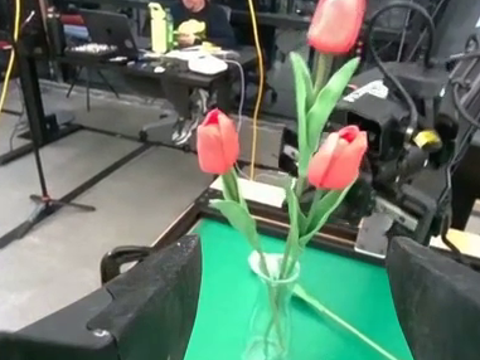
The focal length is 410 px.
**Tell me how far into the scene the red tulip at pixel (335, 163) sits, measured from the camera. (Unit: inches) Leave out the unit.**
10.4

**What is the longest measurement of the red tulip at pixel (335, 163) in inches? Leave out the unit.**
1.8

